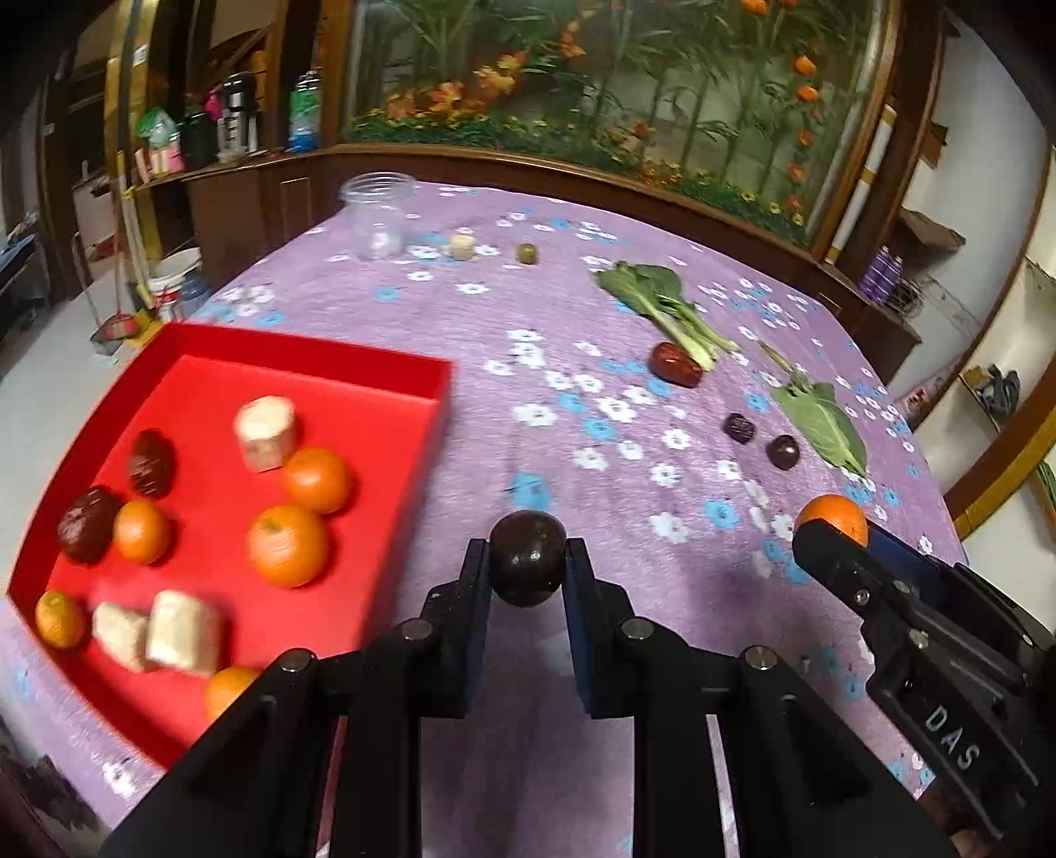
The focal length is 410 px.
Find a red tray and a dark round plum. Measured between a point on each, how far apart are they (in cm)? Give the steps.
Red tray: pixel (375, 406), depth ≈ 22.5 cm
Dark round plum: pixel (526, 567), depth ≈ 10.8 cm
Difference in the image plane ≈ 10.4 cm
Depth difference = 22.5 - 10.8 = 11.7 cm
Total distance = sqrt(difference in the image plane^2 + depth difference^2) = sqrt(10.4^2 + 11.7^2) = 15.7 cm
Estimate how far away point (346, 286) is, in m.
0.336
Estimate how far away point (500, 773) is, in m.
0.125
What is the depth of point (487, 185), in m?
1.103
